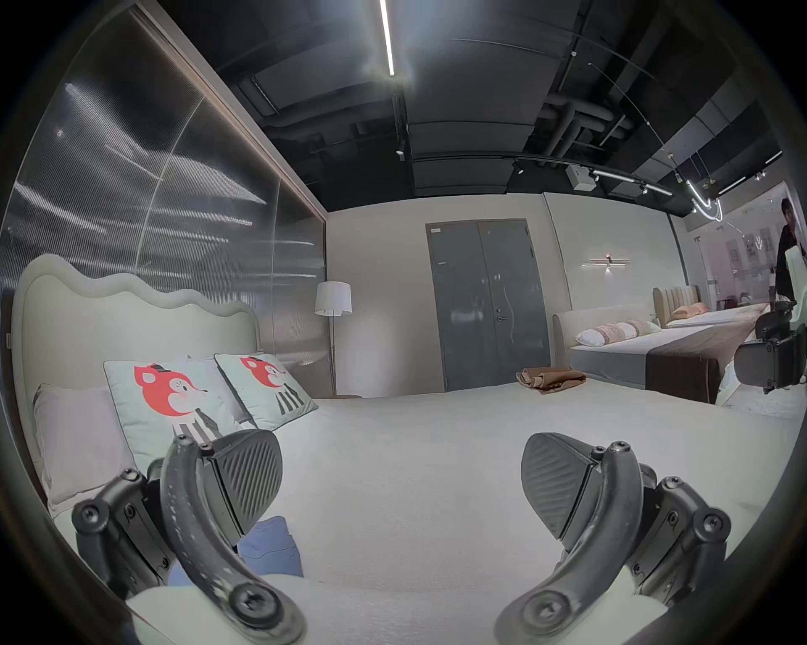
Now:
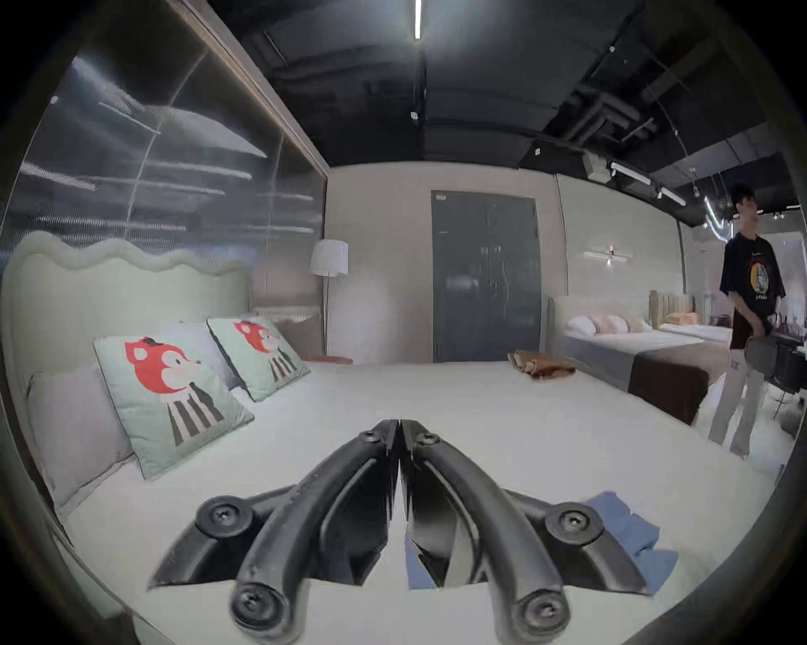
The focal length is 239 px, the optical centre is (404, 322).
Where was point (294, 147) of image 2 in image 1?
[291, 193]
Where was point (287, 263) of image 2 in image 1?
[292, 307]
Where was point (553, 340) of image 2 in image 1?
[563, 357]
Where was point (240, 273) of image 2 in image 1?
[247, 315]
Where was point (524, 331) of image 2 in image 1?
[534, 355]
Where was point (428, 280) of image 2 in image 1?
[431, 314]
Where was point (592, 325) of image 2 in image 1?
[600, 336]
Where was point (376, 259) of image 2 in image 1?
[379, 298]
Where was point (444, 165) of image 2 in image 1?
[435, 200]
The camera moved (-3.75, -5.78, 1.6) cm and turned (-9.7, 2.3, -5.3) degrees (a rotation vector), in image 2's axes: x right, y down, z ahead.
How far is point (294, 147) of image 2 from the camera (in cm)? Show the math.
In image 1: (291, 193)
Lens distortion: too large to triangulate
Depth by eye: about 183.9 cm
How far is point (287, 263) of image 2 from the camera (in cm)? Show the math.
In image 1: (292, 307)
Lens distortion: too large to triangulate
Depth by eye: about 200.7 cm
